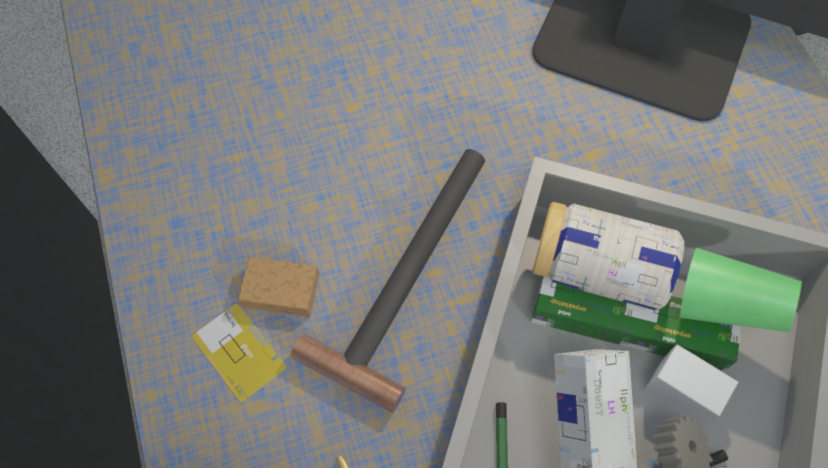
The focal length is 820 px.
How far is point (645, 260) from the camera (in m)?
0.707
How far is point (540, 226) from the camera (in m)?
0.843
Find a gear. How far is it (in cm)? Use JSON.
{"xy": [682, 444], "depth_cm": 67.2}
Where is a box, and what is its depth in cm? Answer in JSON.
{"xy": [279, 287], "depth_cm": 79.7}
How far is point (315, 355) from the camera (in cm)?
76.5
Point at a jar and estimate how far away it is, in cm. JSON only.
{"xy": [609, 255], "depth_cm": 71.2}
